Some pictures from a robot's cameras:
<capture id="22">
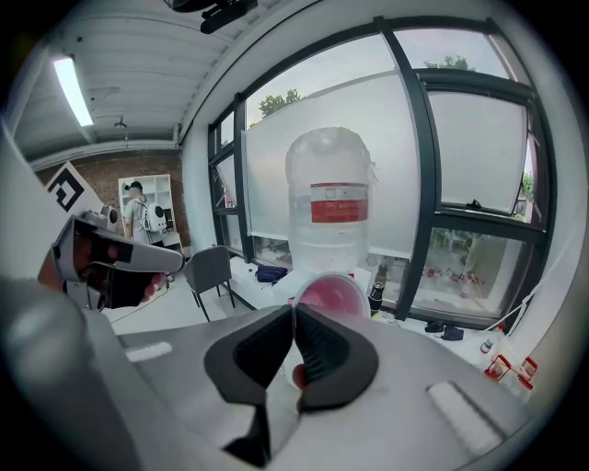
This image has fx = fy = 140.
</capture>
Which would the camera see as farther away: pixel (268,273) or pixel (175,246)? Pixel (175,246)
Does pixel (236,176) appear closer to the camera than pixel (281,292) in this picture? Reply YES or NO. NO
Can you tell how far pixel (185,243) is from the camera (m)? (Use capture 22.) 2.52 m
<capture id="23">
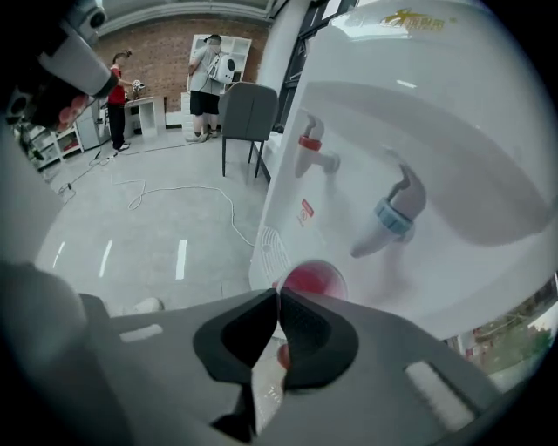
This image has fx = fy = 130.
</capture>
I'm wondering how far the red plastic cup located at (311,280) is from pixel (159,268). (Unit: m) 0.79 m
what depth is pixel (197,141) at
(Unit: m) 1.68 m
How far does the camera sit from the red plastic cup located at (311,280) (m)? 0.13 m
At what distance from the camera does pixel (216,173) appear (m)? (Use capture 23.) 1.20 m
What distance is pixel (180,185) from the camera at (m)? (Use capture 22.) 2.31 m
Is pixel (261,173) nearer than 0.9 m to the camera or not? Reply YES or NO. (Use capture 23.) NO
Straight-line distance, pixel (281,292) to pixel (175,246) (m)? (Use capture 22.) 2.88 m
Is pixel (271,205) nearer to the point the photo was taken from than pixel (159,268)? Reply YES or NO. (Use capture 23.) YES
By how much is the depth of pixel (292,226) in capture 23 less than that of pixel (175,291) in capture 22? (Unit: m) 1.34 m
